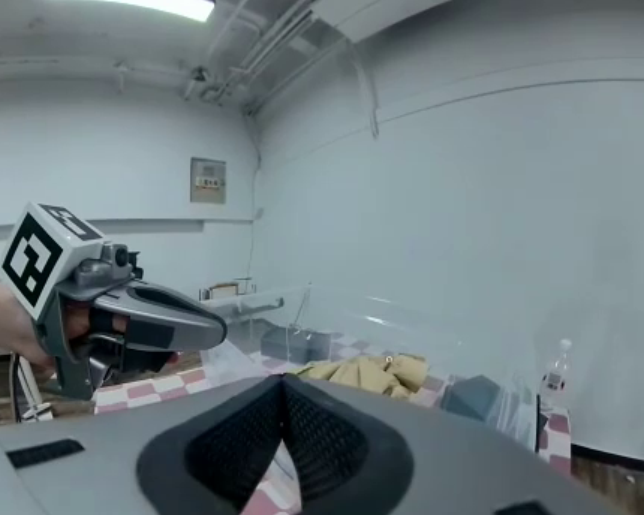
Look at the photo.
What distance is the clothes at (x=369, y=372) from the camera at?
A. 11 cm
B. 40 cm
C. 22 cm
B
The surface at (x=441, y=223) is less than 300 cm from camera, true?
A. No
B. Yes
B
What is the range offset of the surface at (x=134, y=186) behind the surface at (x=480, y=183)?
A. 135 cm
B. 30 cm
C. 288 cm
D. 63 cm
D
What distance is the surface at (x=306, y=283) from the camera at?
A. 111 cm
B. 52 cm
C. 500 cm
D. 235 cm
D
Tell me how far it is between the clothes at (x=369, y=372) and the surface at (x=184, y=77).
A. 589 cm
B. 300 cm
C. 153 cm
B
